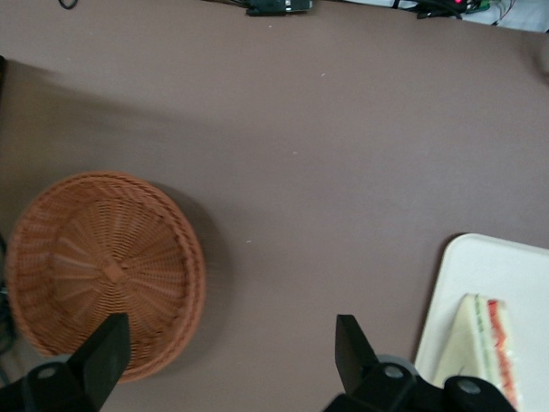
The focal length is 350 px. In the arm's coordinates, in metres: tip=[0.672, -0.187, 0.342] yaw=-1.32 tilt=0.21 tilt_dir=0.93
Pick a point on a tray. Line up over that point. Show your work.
Tray: pixel (503, 275)
Spot straight below the gripper: (283, 243)
Offset right in the picture: about 0.291 m
Offset up in the picture: about -0.042 m
Picture right, in the arm's axes = (cos(yaw), sin(yaw)) = (cos(-1.32), sin(-1.32)) = (0.248, -0.969)
Picture up, in the arm's axes = (-sin(yaw), cos(yaw)) = (0.969, 0.248)
Move = offset right * picture right + offset up * picture up = 0.291 * (0.248, -0.969) + (-0.042) * (0.969, 0.248) = (0.031, -0.292) m
Target = tip + move = (0.672, -0.187) + (0.031, -0.292) = (0.703, -0.479) m
Distance to move = sqrt(0.031^2 + (-0.292)^2) = 0.294 m
Lined up before moving (within 0.02 m)? 0.294 >= 0.02, so no
